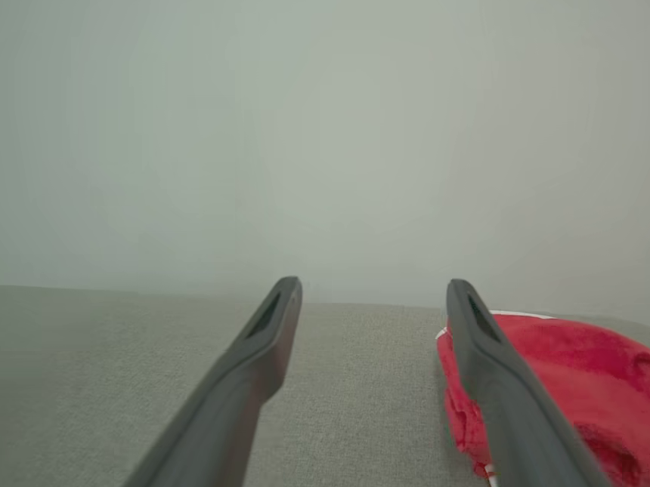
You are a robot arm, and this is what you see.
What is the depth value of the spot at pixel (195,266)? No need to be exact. 31 in
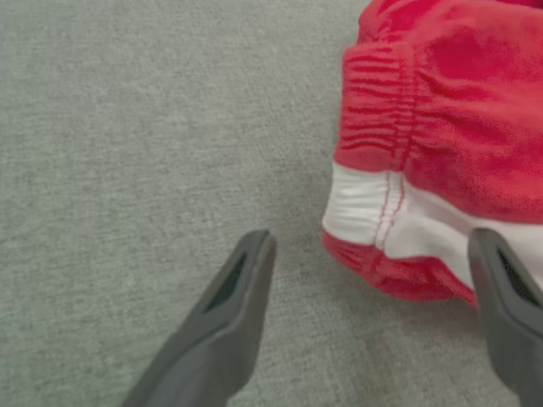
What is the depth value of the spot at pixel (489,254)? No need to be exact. 3 in
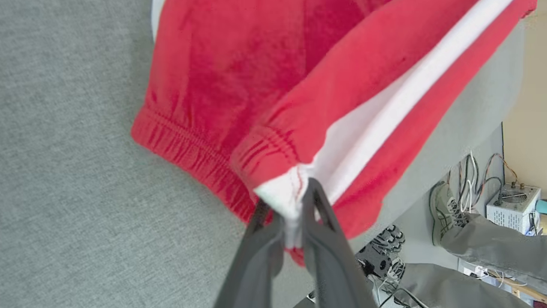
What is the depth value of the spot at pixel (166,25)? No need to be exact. 6 in
